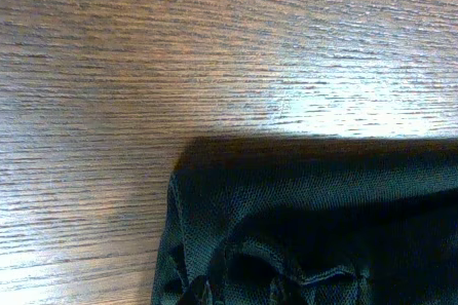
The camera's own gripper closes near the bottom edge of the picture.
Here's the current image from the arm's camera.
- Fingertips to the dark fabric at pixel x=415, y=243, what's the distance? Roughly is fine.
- Right now, the dark fabric at pixel x=415, y=243 is 8 centimeters from the gripper tips.
